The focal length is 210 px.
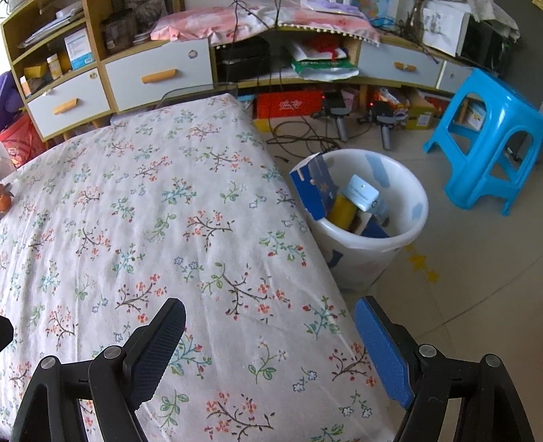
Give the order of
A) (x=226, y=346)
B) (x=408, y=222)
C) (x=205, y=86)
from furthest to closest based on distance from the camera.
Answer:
(x=205, y=86) → (x=408, y=222) → (x=226, y=346)

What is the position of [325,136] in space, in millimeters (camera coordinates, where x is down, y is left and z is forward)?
(-349, -214, 839)

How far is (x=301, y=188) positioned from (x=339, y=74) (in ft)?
2.46

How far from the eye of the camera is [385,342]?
7.4 cm

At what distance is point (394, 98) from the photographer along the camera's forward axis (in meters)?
0.87

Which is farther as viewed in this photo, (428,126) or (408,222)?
(428,126)

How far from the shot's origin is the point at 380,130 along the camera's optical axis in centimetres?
91.0

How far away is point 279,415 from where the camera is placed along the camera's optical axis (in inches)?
6.86

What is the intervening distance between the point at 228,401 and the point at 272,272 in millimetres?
150

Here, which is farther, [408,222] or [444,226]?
[444,226]

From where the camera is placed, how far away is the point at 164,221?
275 mm

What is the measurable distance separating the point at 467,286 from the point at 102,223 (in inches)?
34.79

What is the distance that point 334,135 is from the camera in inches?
33.44

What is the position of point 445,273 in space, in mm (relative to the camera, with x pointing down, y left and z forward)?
(133, -504, 527)

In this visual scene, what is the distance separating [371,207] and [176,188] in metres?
0.28

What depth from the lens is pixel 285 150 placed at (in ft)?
2.56

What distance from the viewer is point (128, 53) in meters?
0.53

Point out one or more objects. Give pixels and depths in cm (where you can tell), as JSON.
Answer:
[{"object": "blue carton", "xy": [314, 189], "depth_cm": 30.5}, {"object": "white trash bin", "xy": [412, 218]}, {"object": "blue plastic stool", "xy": [489, 136]}]
